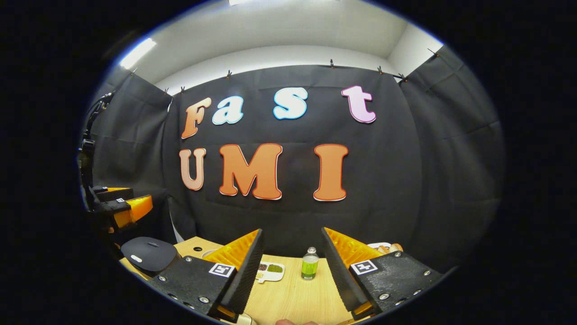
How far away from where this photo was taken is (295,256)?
655 mm

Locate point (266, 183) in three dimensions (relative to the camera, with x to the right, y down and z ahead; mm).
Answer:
(-111, 100, 704)

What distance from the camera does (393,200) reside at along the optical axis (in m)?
0.587

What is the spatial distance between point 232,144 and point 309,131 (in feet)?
1.381

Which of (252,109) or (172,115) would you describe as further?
(172,115)

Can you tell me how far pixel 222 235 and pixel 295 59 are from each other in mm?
1469

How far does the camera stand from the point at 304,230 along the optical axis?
659 mm

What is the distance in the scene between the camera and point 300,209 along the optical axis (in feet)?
2.200

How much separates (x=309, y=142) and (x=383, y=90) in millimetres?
658

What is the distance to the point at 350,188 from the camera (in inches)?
25.19

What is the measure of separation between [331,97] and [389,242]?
97.8 cm

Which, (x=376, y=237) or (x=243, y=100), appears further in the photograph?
(x=243, y=100)

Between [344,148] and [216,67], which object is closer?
[344,148]

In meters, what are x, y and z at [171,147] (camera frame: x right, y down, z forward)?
(-0.919, -0.162, 0.854)

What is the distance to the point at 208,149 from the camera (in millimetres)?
779

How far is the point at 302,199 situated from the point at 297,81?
75.3 cm

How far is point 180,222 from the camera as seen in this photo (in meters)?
0.836

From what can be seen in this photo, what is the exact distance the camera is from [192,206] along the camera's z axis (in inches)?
31.03

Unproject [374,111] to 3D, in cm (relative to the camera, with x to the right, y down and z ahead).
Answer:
(48.5, -34.8, 66.2)

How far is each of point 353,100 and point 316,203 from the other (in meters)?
0.666

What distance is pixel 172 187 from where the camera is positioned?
84.1 centimetres
